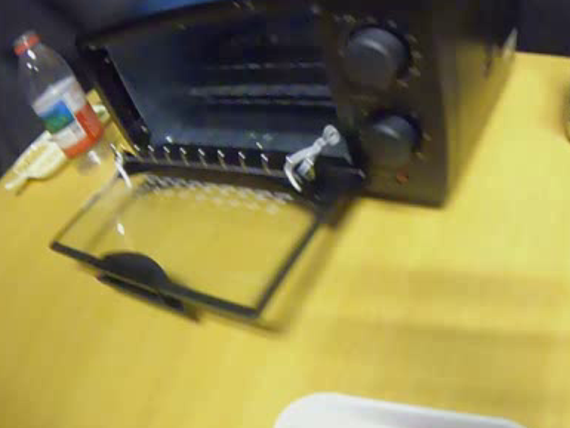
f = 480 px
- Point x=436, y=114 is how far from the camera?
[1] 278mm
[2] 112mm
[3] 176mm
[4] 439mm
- 1
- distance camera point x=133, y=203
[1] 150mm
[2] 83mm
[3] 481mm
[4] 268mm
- 3
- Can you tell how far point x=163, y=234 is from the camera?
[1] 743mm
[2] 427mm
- 2
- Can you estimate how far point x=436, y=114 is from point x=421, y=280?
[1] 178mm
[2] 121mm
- 2
